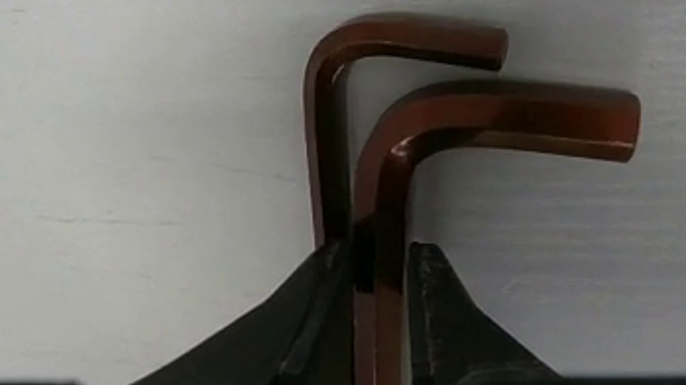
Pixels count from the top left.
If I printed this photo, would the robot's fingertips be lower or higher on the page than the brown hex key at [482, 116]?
lower
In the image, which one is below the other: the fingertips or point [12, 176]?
the fingertips
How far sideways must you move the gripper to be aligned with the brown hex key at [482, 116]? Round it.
right: 2 centimeters
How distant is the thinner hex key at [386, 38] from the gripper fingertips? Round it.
4 centimeters
